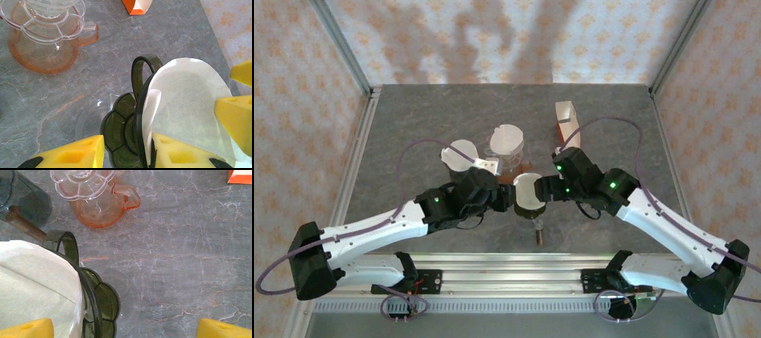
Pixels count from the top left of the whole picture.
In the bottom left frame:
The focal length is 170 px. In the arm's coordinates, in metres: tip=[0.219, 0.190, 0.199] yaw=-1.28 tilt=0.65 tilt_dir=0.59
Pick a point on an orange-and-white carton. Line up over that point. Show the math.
Orange-and-white carton: pixel (243, 173)
Going straight down, the gripper lands at: (149, 303)
Offset right in the image: about 0.153 m
Offset up in the image: about 0.202 m
Image right, in the arm's axes = (cos(yaw), sin(yaw)) = (cos(-1.28), sin(-1.28)) = (0.287, -0.958)
Image up, in the arm's axes = (-sin(yaw), cos(yaw)) = (0.958, 0.287)
Move = offset right * image right + offset up * image up = 0.153 * (0.287, -0.958) + 0.202 * (0.958, 0.287) = (0.237, -0.089) m
New position = tip + move = (0.219, 0.190) + (0.237, -0.089) = (0.456, 0.101) m
Length of the move = sqrt(0.237^2 + (-0.089)^2) = 0.253 m
Lined up already (within 0.02 m)? 0.253 >= 0.02, so no
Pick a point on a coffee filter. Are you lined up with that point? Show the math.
Coffee filter: pixel (25, 282)
Going straight down, the gripper lands at: (149, 303)
Offset right in the image: about -0.077 m
Offset up in the image: about 0.026 m
Image right, in the arm's axes = (cos(yaw), sin(yaw)) = (cos(-1.28), sin(-1.28)) = (0.287, -0.958)
Image up, in the arm's axes = (-sin(yaw), cos(yaw)) = (0.958, 0.287)
Move = offset right * image right + offset up * image up = -0.077 * (0.287, -0.958) + 0.026 * (0.958, 0.287) = (0.003, 0.081) m
New position = tip + move = (0.219, 0.190) + (0.003, 0.081) = (0.222, 0.271) m
Length of the move = sqrt(0.003^2 + 0.081^2) = 0.081 m
Lined up (within 0.02 m)? 0.081 >= 0.02, so no
